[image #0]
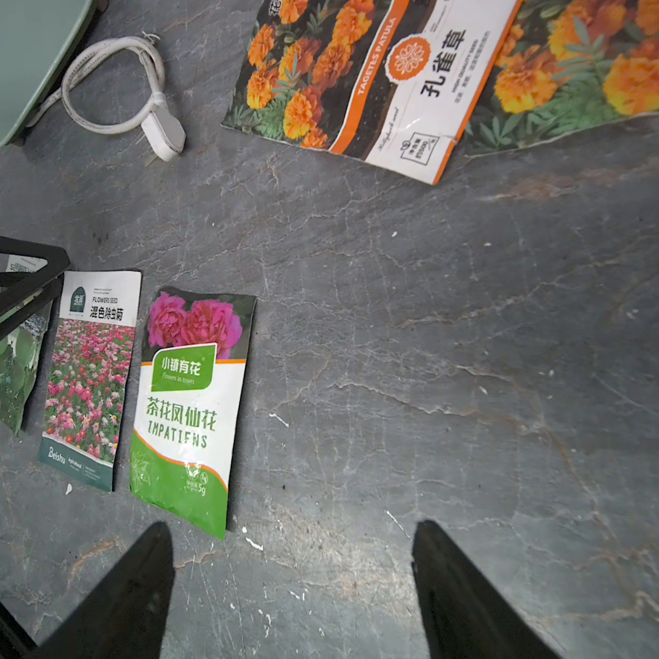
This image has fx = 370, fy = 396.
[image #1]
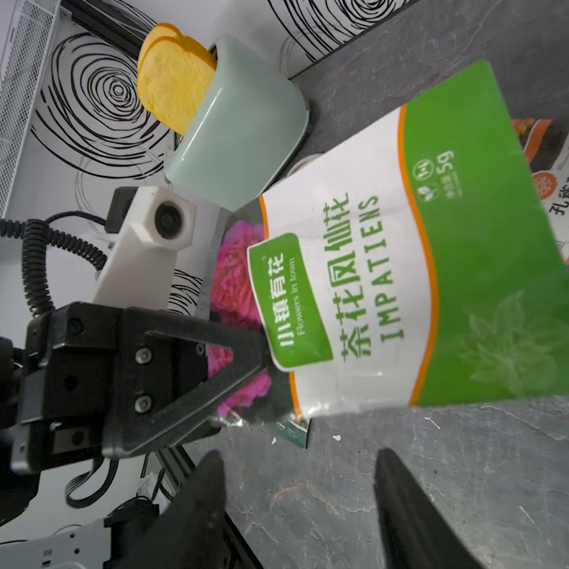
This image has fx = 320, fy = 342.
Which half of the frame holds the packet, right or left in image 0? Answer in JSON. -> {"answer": "left"}
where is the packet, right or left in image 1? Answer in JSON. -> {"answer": "right"}
